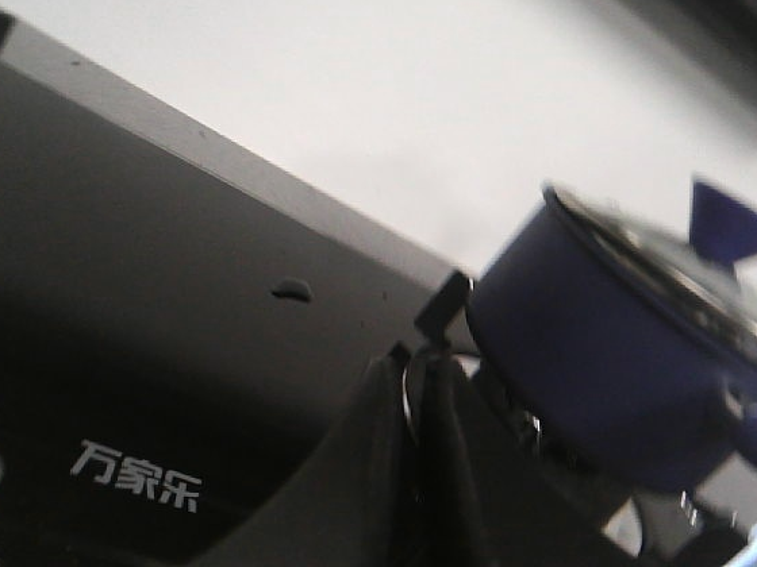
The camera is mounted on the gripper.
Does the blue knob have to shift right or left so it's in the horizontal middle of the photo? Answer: Left.
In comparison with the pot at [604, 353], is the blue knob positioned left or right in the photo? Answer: Right.
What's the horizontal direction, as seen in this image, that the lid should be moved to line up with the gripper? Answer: Left.
